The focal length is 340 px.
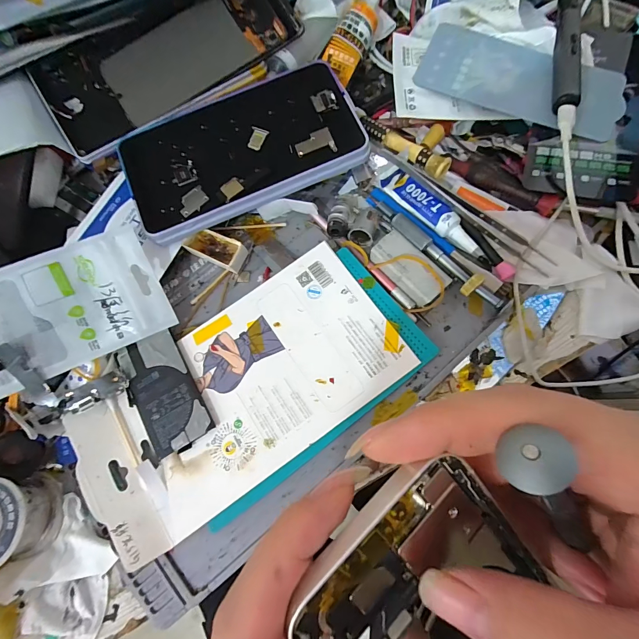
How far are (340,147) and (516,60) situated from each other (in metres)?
0.166

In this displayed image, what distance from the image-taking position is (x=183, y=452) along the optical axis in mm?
231

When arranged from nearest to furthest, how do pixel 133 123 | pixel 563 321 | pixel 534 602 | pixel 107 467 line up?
pixel 534 602 < pixel 107 467 < pixel 563 321 < pixel 133 123

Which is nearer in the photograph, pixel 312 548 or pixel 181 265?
pixel 312 548

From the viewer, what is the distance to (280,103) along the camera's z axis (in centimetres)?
28.1

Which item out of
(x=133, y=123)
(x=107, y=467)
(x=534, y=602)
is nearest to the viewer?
(x=534, y=602)

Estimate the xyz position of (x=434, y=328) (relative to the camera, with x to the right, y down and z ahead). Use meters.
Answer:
(0.088, 0.007, 0.254)

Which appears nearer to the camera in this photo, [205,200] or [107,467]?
[107,467]

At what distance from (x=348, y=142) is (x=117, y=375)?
0.249 m

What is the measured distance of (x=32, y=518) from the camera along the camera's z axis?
0.720 feet

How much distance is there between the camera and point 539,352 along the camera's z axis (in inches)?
9.86

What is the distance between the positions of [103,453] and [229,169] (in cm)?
22.9

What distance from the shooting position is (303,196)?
299 millimetres

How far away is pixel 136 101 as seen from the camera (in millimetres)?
291

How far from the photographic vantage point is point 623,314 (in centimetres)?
25.3

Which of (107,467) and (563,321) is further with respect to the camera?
(563,321)

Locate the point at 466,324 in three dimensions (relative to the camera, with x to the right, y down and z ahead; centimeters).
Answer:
(11.1, 0.4, 25.4)

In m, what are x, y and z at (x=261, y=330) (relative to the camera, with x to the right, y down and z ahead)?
(-0.044, 0.008, 0.256)

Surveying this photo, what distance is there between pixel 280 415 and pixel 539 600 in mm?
170

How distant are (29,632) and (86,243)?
0.255 m

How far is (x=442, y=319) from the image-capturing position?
0.257m

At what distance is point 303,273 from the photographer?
0.863 feet

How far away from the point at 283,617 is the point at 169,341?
0.202m
